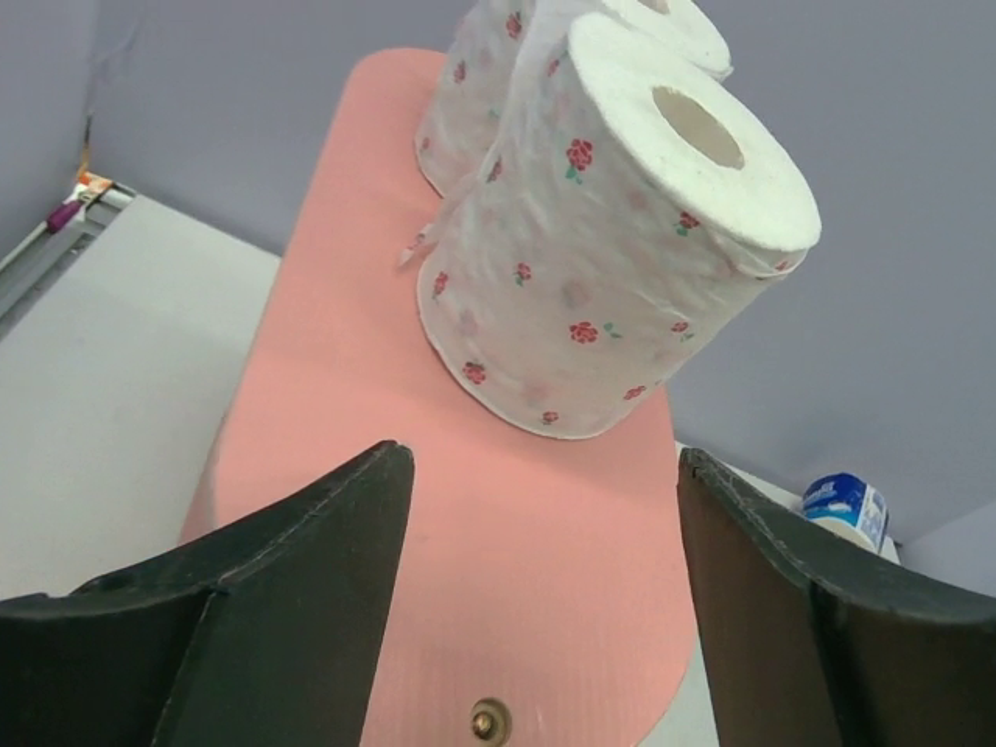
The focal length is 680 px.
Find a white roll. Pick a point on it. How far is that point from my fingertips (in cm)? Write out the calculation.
Where the fingertips would meet: pixel (541, 458), depth ≈ 14.9 cm
White roll: pixel (634, 217), depth ≈ 18.8 cm
Ahead = object depth - fingertip depth = 18.8 - 14.9 = 3.9 cm
Right of the fingertips ≈ 2.5 cm
Down from the fingertips ≈ -6.3 cm
Total distance = √(ahead² + right² + down²) = √(3.9² + 2.5² + (-6.3)²) = 7.8 cm
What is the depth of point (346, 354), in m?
0.234
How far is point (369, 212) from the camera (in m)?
0.284
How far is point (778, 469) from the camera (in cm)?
95.2
